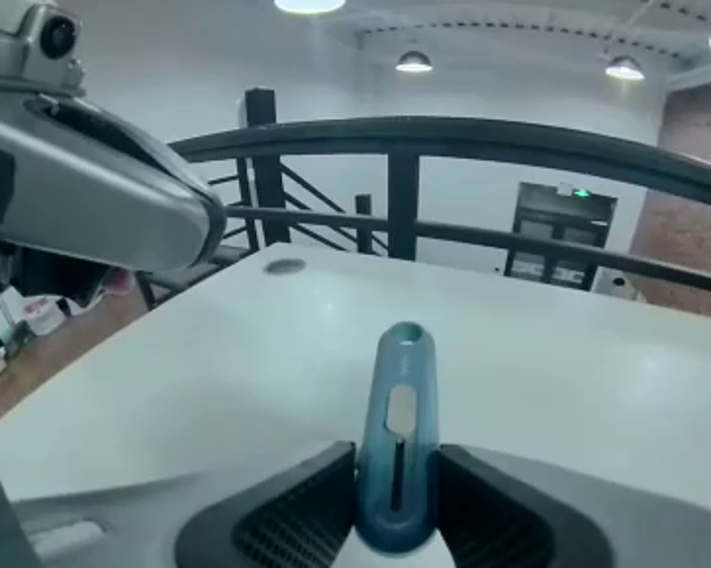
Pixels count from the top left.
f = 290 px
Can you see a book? No.
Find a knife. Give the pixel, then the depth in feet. (400, 390), 0.4 ft
